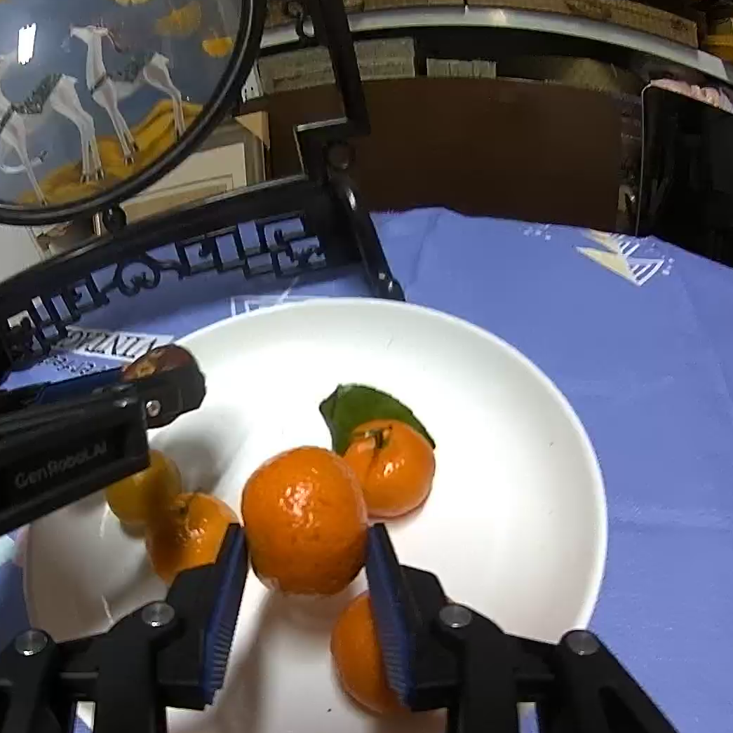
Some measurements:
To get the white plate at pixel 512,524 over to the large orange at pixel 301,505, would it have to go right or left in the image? Left
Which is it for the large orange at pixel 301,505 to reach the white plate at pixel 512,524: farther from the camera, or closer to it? Farther
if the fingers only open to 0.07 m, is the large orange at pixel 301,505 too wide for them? No
